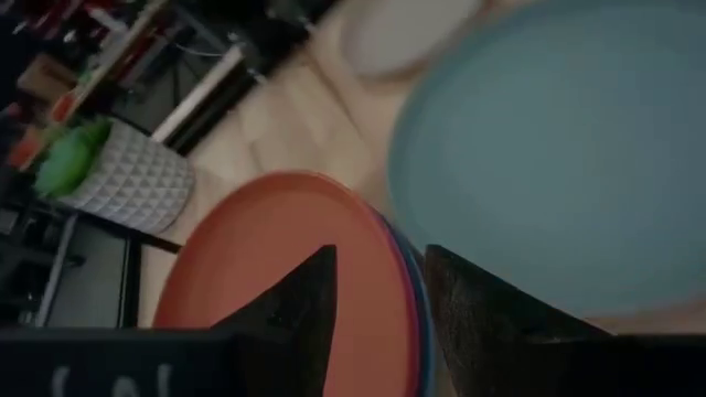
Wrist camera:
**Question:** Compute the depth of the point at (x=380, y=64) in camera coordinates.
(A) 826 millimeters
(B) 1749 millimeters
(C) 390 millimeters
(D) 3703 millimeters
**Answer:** C

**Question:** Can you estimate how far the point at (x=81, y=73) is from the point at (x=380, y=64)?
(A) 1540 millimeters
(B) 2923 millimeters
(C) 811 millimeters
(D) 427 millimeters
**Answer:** B

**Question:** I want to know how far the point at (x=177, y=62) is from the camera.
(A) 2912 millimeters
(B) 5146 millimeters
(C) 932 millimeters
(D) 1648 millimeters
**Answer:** A

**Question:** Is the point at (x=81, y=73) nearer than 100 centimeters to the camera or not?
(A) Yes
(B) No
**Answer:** B

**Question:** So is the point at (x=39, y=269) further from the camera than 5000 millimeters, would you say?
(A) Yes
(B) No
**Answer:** B

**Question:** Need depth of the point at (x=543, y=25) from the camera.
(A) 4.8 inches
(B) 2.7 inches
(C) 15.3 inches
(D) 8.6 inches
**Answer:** D

